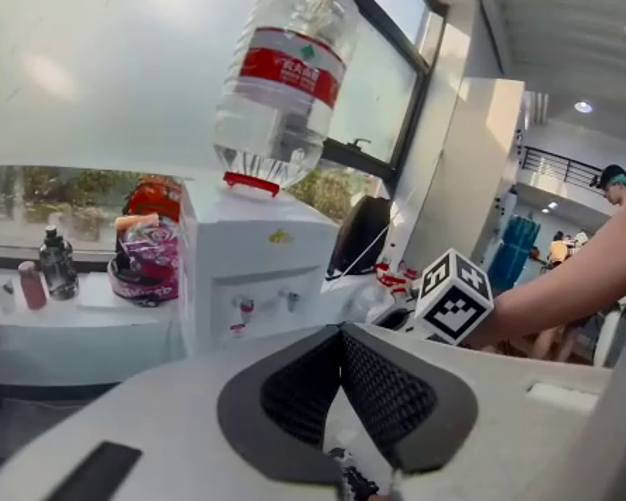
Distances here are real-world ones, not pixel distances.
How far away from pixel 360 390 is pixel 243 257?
30.9 centimetres

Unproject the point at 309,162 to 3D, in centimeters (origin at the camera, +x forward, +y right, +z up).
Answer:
(42.1, -1.0, 18.6)

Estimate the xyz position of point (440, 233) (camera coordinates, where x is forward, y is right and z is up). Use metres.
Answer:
(1.235, 0.829, 0.090)

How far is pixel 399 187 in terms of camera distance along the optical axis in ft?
4.704

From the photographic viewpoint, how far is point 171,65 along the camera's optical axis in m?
0.536

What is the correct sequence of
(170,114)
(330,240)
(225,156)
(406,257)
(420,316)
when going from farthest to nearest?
1. (406,257)
2. (170,114)
3. (330,240)
4. (225,156)
5. (420,316)

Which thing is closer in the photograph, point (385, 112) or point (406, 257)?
point (385, 112)

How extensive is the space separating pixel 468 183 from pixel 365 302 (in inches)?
38.05

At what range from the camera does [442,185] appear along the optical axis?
3.883 feet

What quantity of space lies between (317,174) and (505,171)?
1.185m

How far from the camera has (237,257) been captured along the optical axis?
358 mm

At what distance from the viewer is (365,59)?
864 millimetres

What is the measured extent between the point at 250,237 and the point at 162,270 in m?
0.465

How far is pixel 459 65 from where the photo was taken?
920mm

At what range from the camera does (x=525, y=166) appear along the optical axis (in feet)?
14.771

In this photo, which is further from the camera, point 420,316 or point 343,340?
point 420,316

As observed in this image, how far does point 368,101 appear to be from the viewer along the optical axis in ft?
3.393

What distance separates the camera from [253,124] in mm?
325

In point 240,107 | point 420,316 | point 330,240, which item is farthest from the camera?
point 330,240

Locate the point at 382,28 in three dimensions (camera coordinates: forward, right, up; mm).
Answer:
(769, 367, 1269)

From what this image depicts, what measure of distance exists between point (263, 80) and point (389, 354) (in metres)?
0.406

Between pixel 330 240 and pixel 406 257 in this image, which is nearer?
pixel 330 240

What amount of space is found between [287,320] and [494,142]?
1.439 meters
